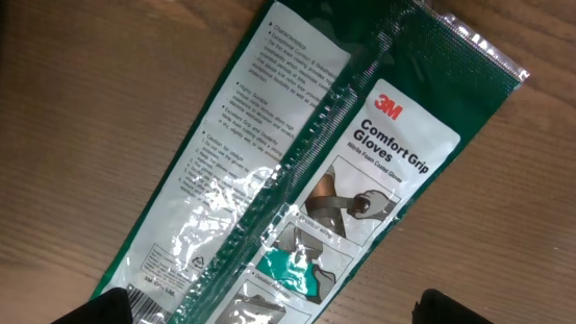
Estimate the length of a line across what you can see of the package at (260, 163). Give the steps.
Actual span: about 13.0 cm
Endpoints: (201, 112), (367, 256)
Span in pixels = sqrt((367 - 201)^2 + (256 - 112)^2) = 220 px
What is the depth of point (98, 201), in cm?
21.9
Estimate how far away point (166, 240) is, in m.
0.211
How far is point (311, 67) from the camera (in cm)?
17.9
